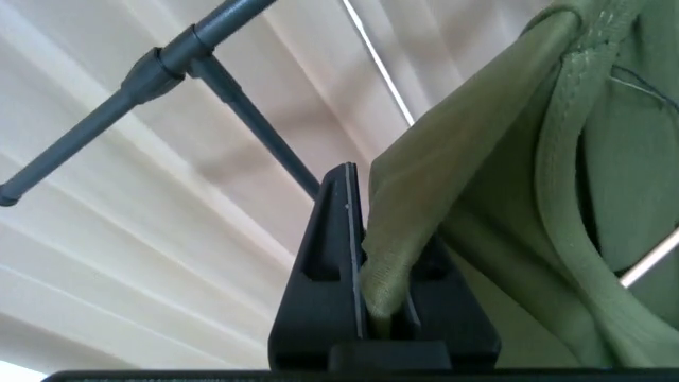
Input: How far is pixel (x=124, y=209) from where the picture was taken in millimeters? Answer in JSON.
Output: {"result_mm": 634}
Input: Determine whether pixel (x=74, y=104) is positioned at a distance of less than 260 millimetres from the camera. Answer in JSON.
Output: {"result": false}
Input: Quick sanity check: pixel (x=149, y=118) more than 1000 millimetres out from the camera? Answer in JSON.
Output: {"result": false}
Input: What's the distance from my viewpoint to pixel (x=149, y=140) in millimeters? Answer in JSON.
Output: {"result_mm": 540}
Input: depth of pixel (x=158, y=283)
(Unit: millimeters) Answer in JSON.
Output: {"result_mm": 766}
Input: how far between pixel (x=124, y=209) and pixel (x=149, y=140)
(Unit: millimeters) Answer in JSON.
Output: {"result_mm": 178}
